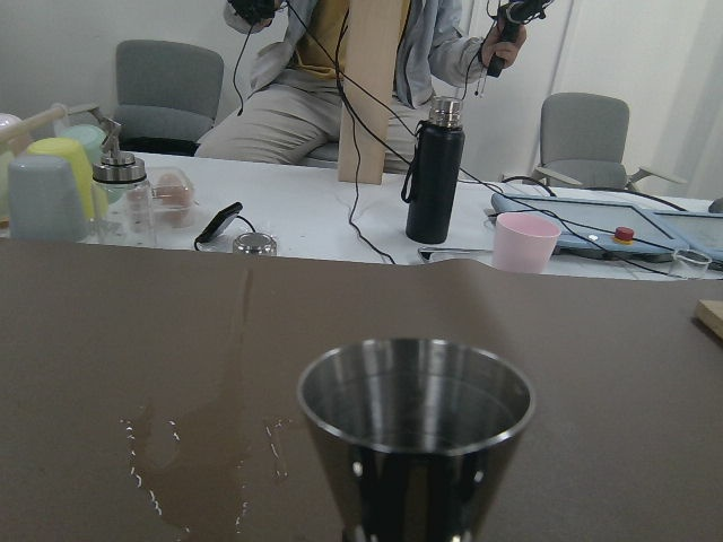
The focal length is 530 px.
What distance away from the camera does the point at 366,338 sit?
0.415 meters

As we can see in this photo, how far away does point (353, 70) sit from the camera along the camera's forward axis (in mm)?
1011

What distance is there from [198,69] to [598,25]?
1.680 m

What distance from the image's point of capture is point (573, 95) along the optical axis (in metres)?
1.962

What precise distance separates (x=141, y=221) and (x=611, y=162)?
201.4 cm

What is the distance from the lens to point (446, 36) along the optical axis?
4.577 feet

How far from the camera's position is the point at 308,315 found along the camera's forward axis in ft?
1.426

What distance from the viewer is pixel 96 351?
36.5 centimetres

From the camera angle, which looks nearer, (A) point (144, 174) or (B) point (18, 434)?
(B) point (18, 434)

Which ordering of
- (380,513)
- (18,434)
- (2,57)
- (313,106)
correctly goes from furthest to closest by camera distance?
(2,57) > (313,106) > (18,434) > (380,513)

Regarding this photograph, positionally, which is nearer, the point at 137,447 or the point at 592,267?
the point at 137,447

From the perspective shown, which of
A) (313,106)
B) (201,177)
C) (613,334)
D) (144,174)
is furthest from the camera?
(313,106)

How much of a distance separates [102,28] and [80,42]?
106 millimetres

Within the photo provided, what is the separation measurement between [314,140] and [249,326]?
1060 millimetres

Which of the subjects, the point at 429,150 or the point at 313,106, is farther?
the point at 313,106

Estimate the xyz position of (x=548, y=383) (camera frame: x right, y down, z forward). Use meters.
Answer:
(0.137, 0.081, 0.386)

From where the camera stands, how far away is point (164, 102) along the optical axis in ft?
6.815

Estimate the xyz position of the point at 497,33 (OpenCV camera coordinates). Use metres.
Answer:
(0.304, -0.542, 1.181)

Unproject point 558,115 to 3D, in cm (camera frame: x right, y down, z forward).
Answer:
(72.4, -58.4, 193.6)

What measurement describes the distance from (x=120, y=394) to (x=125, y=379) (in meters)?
0.015

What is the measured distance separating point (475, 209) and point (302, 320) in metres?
0.685

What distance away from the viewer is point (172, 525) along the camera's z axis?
10.03 inches

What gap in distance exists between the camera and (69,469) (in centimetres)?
27.7
